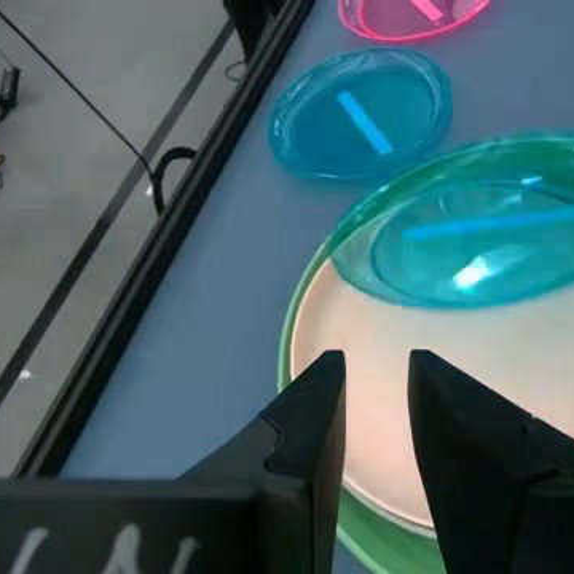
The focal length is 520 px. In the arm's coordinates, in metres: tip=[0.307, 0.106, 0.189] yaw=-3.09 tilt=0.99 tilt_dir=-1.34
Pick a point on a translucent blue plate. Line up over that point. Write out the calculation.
Translucent blue plate: pixel (501, 239)
Going straight down, the gripper lands at: (449, 541)
Gap right in the picture ≈ 0.052 m
Gap up in the picture ≈ 0.145 m
Picture right, in the arm's axes = (cos(yaw), sin(yaw)) = (cos(-3.09), sin(-3.09)) = (-0.999, -0.052)
Picture up, in the arm's axes = (-sin(yaw), cos(yaw)) = (0.052, -0.999)
Move = gap right × picture right + gap up × picture up = 0.052 × (-0.999, -0.052) + 0.145 × (0.052, -0.999) = (-0.044, -0.148) m
Goal = tip + move = (0.307, 0.106) + (-0.044, -0.148) = (0.263, -0.042) m
Distance to move = √((-0.044)² + (-0.148)²) = 0.154 m
Already lined up (within 0.02 m)? 0.154 ≥ 0.02, so no
